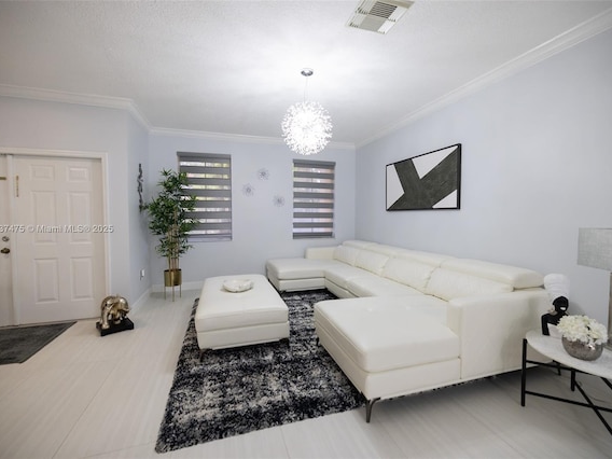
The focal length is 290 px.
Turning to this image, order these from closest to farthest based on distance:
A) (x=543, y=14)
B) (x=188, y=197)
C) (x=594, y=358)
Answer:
(x=594, y=358), (x=543, y=14), (x=188, y=197)

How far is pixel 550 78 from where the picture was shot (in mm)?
2301

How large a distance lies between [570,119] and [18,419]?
174 inches

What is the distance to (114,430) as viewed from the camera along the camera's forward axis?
5.80 ft

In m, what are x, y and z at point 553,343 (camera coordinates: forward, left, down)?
(1.74, -1.58, 0.72)

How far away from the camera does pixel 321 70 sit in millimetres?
2769

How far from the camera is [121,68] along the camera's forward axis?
284cm

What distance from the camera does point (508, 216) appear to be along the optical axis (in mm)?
2691

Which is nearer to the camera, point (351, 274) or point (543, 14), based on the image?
point (543, 14)

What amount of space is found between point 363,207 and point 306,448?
4.41 meters

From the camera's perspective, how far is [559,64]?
2232 mm

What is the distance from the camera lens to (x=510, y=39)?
7.25 feet

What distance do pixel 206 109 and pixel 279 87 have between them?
4.06 ft

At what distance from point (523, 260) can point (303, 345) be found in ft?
7.27

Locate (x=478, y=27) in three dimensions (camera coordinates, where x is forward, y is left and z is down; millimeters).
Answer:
(2078, -1299, -1513)

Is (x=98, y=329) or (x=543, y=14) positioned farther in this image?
(x=98, y=329)

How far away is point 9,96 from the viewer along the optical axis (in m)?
3.31

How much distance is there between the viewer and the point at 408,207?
4.09 meters

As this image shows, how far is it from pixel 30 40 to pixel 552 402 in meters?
4.77

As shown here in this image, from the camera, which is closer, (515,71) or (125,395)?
(125,395)

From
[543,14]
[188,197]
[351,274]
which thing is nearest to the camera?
[543,14]

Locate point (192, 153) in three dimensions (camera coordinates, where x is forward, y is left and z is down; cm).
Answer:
(495, 191, -129)

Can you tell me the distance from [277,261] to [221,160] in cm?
204
